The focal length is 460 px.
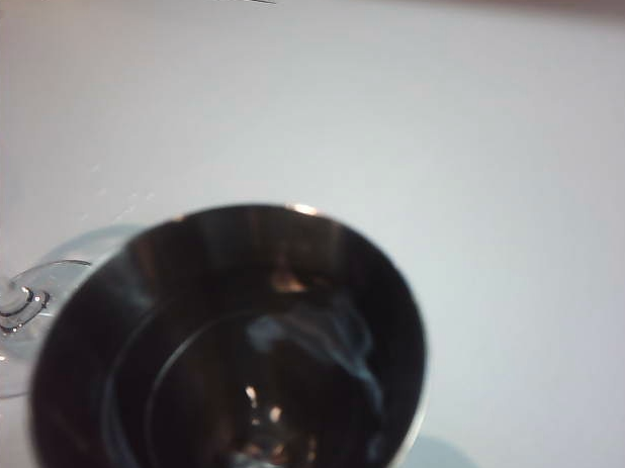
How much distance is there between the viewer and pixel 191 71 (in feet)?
1.282

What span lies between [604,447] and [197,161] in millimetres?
257

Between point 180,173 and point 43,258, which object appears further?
point 180,173

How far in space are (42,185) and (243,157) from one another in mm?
133

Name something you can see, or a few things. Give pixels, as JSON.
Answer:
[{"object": "glass", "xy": [24, 307]}, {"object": "water", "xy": [297, 399]}]

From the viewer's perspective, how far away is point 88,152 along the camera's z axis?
1.067 feet

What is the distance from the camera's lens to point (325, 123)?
310mm

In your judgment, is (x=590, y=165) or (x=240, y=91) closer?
(x=590, y=165)

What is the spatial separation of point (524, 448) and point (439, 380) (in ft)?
0.117

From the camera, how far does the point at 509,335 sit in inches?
7.31

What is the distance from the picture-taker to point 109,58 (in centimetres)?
43.1

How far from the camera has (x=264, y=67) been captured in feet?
1.238

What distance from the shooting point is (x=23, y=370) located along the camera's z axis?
203 millimetres

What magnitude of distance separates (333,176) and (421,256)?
0.079 metres

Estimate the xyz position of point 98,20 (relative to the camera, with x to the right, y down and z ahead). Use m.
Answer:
(-0.231, -0.230, 0.504)

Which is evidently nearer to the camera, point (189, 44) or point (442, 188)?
point (442, 188)

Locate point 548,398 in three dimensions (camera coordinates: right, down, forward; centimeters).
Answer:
(8.6, 6.0, 16.6)

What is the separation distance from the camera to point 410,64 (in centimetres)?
34.9
